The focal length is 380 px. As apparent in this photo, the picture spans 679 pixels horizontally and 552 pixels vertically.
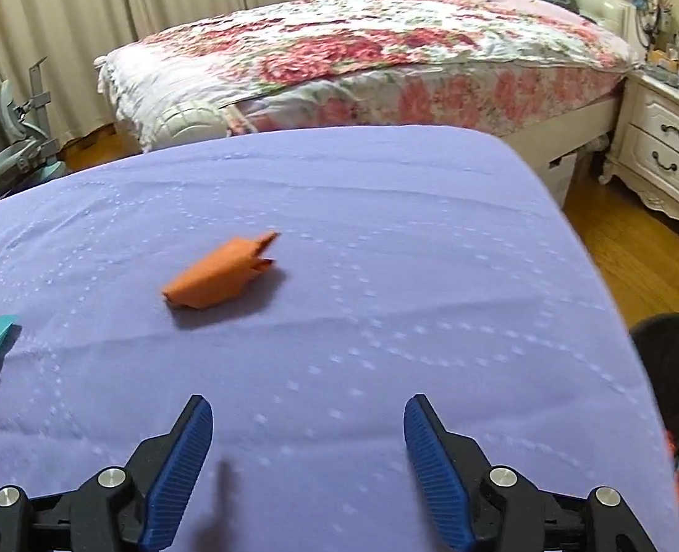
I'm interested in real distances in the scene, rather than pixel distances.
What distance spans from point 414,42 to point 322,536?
27.99 inches

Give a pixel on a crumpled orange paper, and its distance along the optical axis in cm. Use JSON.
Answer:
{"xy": [219, 276], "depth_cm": 16.1}

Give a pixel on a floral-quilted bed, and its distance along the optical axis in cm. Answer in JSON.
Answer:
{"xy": [358, 56], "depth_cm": 53.0}

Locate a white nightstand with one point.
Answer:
(673, 150)

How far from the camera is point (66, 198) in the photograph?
0.903 ft

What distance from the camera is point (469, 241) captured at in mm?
188

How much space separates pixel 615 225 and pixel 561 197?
10.53 inches

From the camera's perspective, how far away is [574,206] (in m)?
1.259

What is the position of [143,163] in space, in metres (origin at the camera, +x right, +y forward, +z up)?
(-0.170, 0.293, 0.103)

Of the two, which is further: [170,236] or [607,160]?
[607,160]

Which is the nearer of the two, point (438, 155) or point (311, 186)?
point (311, 186)

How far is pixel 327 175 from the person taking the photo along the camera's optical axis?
24.4cm

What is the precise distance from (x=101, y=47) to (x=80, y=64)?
0.180m

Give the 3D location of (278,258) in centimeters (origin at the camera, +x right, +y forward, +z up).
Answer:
(-3.0, 19.0, 0.9)

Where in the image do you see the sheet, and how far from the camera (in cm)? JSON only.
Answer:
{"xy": [370, 292], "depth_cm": 16.9}

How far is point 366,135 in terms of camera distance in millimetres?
289

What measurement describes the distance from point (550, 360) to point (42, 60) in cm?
239.6

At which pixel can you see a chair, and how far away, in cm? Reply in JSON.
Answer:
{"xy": [12, 155], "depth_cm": 139.1}

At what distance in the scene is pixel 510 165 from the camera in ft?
0.811

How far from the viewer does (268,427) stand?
0.127m

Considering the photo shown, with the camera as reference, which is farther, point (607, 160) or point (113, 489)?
point (607, 160)

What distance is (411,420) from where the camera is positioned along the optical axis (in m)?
0.109
